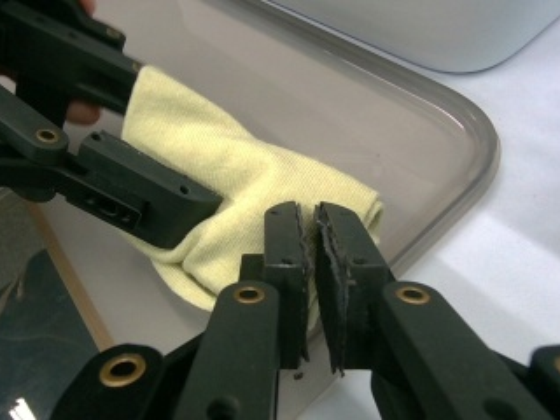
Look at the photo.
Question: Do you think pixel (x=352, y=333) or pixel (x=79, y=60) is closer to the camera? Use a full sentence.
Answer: The nearer to the camera, of pixel (x=352, y=333) and pixel (x=79, y=60), is pixel (x=352, y=333).

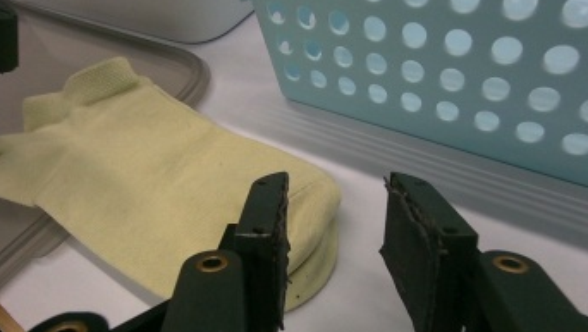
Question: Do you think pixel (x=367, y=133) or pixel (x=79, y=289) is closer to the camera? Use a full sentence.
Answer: The nearer to the camera, of pixel (x=367, y=133) and pixel (x=79, y=289), is pixel (x=79, y=289).

